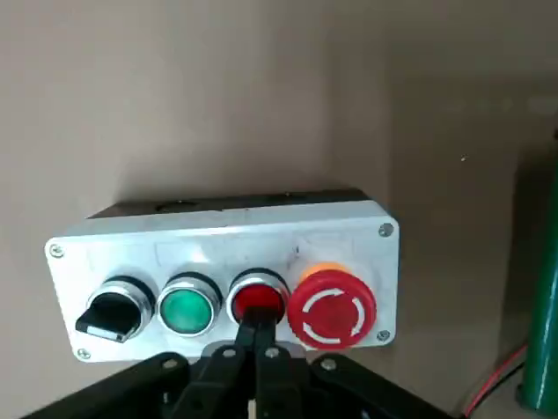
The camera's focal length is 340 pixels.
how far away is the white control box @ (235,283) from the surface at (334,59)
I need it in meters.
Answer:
0.139 meters.
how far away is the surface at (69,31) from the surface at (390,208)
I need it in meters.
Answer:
0.220 meters.
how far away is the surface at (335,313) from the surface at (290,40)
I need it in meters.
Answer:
0.153 meters.
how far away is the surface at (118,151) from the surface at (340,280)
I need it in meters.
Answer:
0.160 meters.
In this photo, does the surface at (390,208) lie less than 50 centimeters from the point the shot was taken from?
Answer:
Yes.
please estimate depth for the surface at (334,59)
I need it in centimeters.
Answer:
20.0 centimeters.
